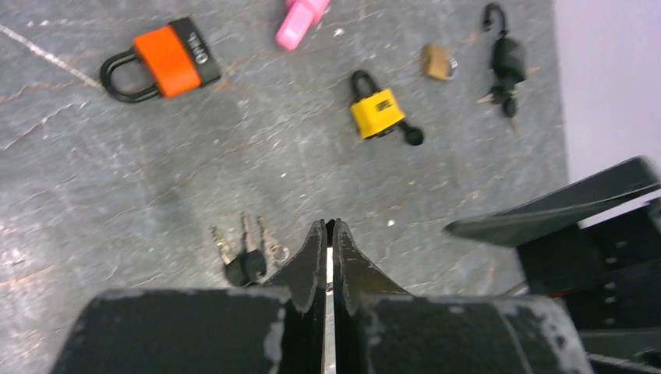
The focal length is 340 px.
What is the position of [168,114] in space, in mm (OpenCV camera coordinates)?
(-122, -54, 244)

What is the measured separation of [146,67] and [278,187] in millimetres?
132

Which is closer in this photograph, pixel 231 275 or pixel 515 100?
pixel 231 275

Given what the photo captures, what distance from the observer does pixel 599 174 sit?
0.211 meters

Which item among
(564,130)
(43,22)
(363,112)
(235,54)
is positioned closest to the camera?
(43,22)

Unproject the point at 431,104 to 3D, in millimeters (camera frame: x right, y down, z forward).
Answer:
(115, -102, 408)

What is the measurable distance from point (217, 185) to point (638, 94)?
2.266 feet

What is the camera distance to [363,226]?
34.5 centimetres

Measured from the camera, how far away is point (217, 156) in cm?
26.4

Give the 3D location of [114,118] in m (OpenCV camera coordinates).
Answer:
(-0.149, -0.047, 0.226)

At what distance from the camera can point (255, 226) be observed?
0.920 feet

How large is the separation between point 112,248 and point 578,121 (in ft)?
2.462

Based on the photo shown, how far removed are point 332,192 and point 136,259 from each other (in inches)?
6.68

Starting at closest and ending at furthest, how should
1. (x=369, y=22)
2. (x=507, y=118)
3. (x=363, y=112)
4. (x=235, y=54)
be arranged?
1. (x=235, y=54)
2. (x=363, y=112)
3. (x=369, y=22)
4. (x=507, y=118)

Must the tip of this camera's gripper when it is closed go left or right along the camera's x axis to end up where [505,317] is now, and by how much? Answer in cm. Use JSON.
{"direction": "right", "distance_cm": 1.8}

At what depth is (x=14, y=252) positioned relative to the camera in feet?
0.644

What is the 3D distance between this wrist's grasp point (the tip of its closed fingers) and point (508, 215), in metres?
0.130

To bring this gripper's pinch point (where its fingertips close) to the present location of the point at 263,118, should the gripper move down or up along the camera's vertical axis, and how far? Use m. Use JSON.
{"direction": "up", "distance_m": 0.078}

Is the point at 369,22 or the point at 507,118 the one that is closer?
the point at 369,22

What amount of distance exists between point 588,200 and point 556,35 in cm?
55.5

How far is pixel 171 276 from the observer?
24.4cm

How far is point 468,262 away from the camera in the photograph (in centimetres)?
44.4

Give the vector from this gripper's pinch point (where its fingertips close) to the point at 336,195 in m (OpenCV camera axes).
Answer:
(0.002, -0.012, 0.178)

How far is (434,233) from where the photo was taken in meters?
0.407

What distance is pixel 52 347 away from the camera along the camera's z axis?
205 mm

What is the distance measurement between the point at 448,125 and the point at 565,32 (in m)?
0.399

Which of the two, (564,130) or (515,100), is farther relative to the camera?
(564,130)
